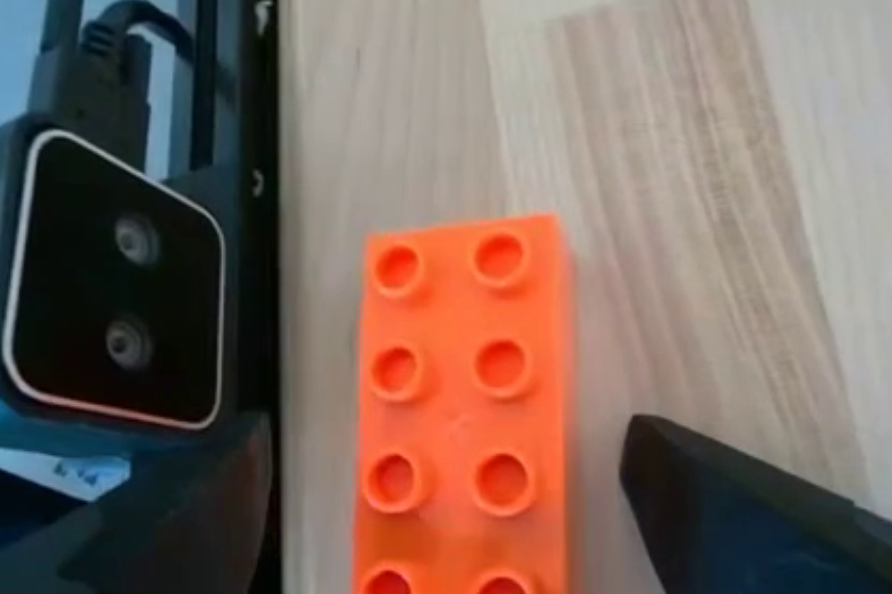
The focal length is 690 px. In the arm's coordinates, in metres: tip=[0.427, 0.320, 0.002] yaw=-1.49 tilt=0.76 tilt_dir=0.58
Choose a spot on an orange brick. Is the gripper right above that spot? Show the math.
Orange brick: at (467, 305)
Where the gripper would land: (457, 444)
Gap right in the picture ≈ 0.006 m
Gap up in the picture ≈ 0.020 m
Picture right, in the arm's axes = (cos(yaw), sin(yaw)) = (cos(-1.49), sin(-1.49)) = (0.081, -0.997)
Picture up, in the arm's axes = (-sin(yaw), cos(yaw)) = (0.997, 0.081)
Move = gap right × picture right + gap up × picture up = 0.006 × (0.081, -0.997) + 0.020 × (0.997, 0.081) = (0.020, -0.004) m
New position = tip + move = (0.427, 0.320) + (0.020, -0.004) = (0.447, 0.316) m
Distance to move = √(0.020² + (-0.004)²) = 0.02040 m
Lined up (within 0.02 m)? 0.02040 ≥ 0.02, so no
